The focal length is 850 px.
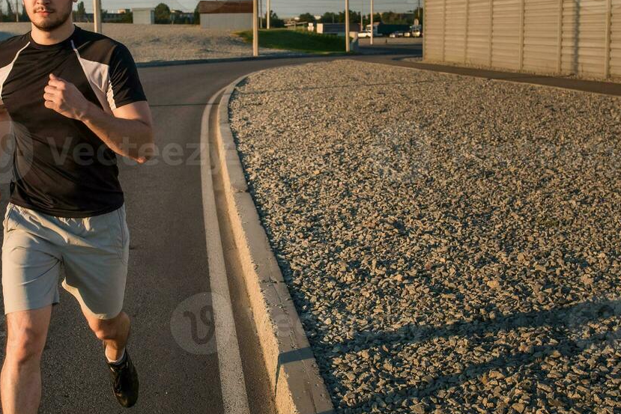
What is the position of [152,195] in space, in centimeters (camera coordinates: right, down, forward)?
(-186, -14, 991)

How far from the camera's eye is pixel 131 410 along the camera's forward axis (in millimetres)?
4329

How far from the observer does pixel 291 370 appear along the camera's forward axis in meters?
4.29

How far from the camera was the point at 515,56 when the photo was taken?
31.5 metres

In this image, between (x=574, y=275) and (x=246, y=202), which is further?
(x=246, y=202)

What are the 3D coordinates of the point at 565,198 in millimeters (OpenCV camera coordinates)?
(2471, -92, 8454)

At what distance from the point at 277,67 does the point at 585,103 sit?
22264mm

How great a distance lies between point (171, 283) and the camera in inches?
255

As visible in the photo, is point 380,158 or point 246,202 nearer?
point 246,202

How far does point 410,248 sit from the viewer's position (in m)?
6.68

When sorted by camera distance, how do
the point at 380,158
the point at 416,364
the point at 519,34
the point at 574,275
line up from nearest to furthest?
the point at 416,364 → the point at 574,275 → the point at 380,158 → the point at 519,34

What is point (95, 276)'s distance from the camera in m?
3.78

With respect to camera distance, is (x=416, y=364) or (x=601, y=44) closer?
(x=416, y=364)

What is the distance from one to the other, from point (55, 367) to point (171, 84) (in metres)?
23.8

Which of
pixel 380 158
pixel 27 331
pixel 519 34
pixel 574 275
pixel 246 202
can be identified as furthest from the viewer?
pixel 519 34

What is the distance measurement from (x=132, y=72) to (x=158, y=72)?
3224 cm

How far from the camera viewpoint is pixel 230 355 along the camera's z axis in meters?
5.10

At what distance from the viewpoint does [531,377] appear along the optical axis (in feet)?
14.0

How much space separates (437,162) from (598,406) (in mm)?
6876

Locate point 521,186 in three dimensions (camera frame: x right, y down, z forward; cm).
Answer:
(221, -22, 910)

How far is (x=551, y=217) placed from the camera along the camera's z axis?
7.67m

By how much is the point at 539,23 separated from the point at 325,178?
71.2 ft

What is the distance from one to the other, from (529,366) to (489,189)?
471 centimetres
